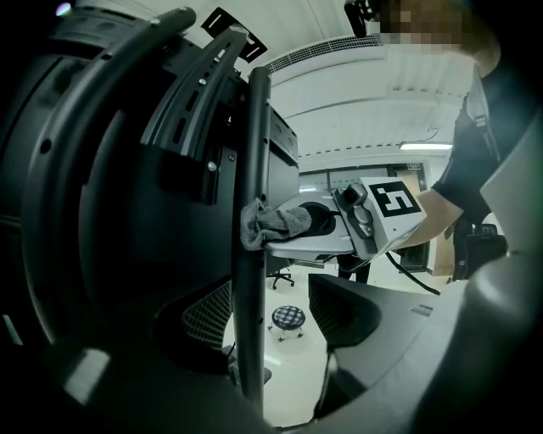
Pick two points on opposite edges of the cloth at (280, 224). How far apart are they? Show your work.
Real span ≈ 7.1 cm
Edge pixels: (241, 224), (310, 224)
Span in the image = 310 − 241 = 69 px
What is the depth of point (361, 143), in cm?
233.8
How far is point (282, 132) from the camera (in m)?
0.324
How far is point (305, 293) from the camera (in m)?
1.898
